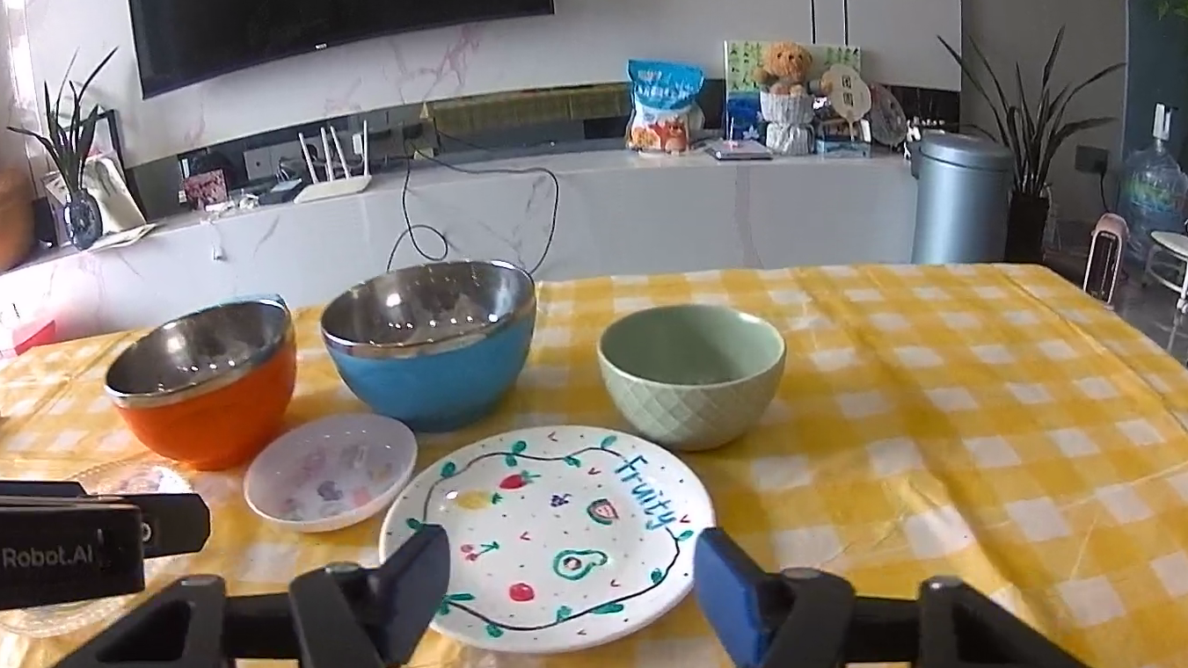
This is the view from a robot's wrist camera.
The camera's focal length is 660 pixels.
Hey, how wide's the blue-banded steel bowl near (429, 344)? 107 millimetres
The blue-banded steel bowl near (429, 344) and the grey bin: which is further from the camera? the grey bin
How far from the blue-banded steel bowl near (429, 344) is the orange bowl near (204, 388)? 123 millimetres
